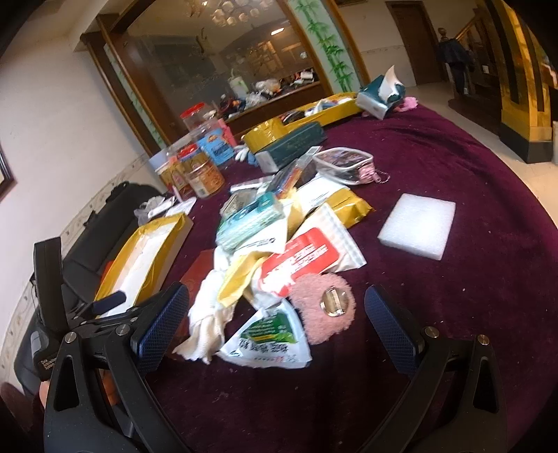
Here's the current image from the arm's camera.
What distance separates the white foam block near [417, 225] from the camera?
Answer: Around 17.8 cm.
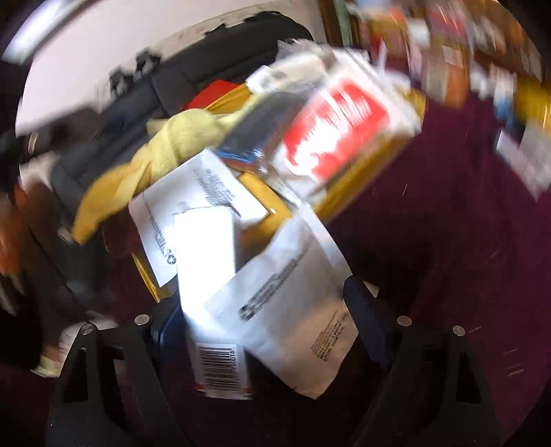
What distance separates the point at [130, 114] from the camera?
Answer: Around 75.1 cm.
